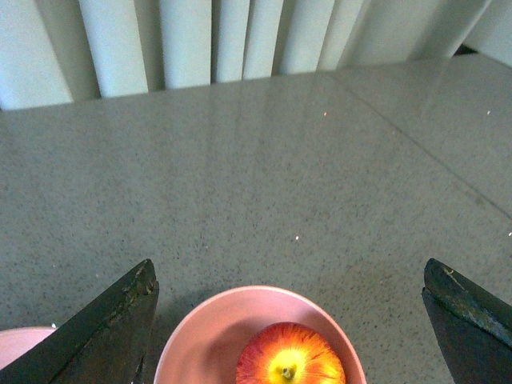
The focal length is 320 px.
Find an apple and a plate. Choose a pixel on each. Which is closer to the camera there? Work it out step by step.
Apple: pixel (290, 362), depth ≈ 18.8 cm
Plate: pixel (20, 340), depth ≈ 21.6 cm
Comparison: 18.8 < 21.6
Closer: apple
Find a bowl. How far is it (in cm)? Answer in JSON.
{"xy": [201, 337], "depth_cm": 22.9}
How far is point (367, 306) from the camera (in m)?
0.30
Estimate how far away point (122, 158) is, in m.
0.40
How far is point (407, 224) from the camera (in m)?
0.39
